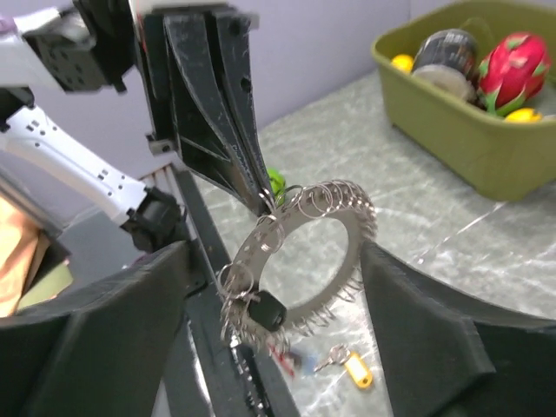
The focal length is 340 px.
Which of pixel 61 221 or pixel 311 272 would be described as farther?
pixel 61 221

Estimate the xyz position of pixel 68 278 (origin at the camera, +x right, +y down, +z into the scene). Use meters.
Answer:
(-0.432, 0.143, 0.676)

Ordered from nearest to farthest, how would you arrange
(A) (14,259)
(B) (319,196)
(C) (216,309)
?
(B) (319,196), (C) (216,309), (A) (14,259)

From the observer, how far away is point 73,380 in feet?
0.234

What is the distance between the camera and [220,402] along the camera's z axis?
44.7 centimetres

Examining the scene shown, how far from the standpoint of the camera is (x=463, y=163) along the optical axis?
0.541m

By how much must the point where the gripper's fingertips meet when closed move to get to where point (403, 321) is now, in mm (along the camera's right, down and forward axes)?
(39, 14, -52)

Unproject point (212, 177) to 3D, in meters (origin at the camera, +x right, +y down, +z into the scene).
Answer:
(-0.050, -0.020, 0.237)

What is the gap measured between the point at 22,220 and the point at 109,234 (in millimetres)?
209

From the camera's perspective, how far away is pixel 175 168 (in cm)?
84.4

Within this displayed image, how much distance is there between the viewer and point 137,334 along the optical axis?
10.1 centimetres

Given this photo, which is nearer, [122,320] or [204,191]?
[122,320]

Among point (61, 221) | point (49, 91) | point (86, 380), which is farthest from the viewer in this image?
point (61, 221)

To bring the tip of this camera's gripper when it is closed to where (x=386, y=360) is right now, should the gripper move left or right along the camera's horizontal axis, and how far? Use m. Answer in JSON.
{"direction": "right", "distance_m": 0.040}

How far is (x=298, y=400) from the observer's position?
0.427 meters

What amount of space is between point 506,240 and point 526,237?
2.7 cm

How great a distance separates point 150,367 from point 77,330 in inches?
1.79

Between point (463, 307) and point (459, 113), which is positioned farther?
point (459, 113)

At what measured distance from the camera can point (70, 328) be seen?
70 millimetres

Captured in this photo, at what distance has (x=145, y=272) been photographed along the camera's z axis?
0.352 feet

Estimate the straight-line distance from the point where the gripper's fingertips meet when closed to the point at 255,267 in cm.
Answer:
7.7

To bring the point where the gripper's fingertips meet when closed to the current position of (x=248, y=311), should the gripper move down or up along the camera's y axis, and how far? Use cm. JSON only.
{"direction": "down", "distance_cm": 5.2}

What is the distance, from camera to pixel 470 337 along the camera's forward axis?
62 mm

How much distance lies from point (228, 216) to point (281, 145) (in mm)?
222

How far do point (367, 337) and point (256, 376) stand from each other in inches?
6.28

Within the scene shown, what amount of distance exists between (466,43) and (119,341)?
65.8cm

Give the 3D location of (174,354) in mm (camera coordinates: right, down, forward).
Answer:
(-165, 222, 509)
